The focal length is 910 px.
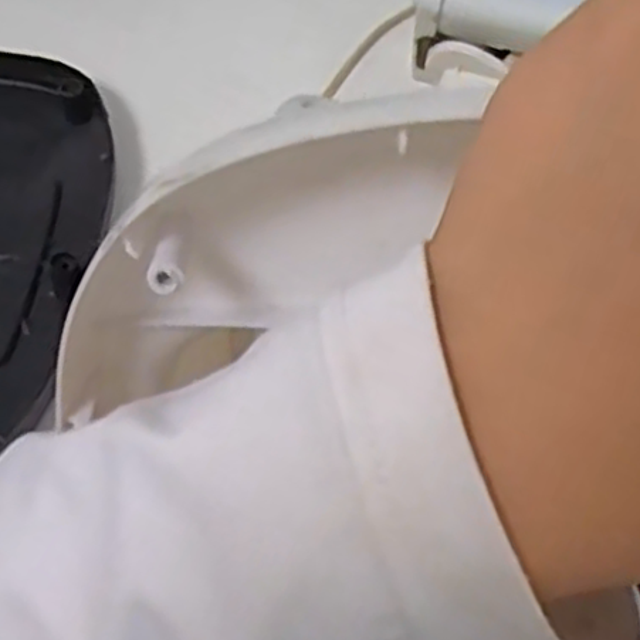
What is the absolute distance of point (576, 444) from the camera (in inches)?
5.00

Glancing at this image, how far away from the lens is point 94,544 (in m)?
0.150

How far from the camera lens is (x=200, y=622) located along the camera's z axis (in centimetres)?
13.9

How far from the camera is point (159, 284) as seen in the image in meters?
0.176

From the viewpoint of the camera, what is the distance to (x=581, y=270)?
131 mm
